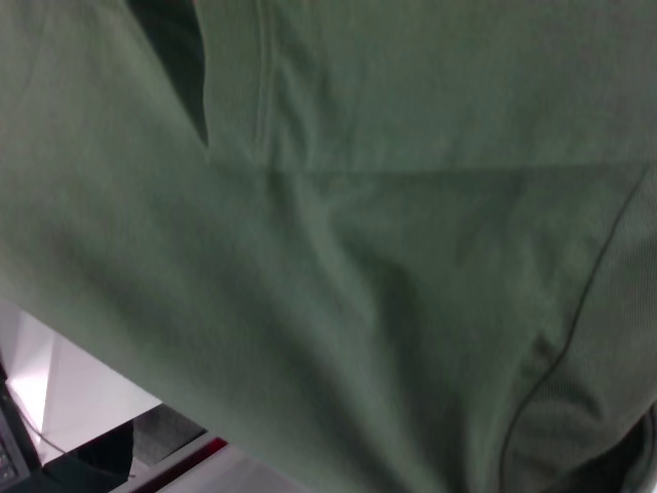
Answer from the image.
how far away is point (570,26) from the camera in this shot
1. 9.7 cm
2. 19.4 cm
2. 19.4 cm
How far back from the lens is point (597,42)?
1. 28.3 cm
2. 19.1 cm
2. 19.1 cm
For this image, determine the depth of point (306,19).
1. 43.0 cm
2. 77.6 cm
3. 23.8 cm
3. 23.8 cm
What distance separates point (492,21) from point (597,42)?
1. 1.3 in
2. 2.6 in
1. 1.3 in
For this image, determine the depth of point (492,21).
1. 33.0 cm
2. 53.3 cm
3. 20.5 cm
3. 20.5 cm
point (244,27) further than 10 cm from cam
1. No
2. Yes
2. Yes
